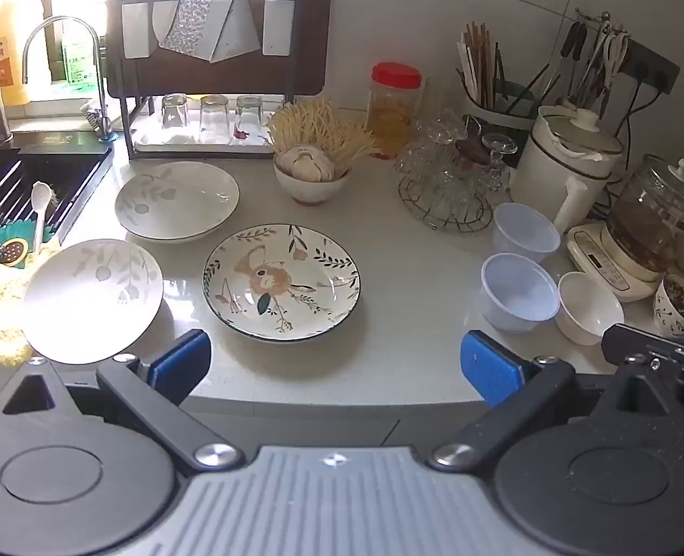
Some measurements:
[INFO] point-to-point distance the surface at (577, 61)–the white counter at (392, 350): 69.7 cm
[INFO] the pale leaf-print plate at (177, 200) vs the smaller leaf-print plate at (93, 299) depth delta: 14.2 cm
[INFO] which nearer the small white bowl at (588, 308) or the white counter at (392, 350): the white counter
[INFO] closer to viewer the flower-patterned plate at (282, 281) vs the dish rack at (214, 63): the flower-patterned plate
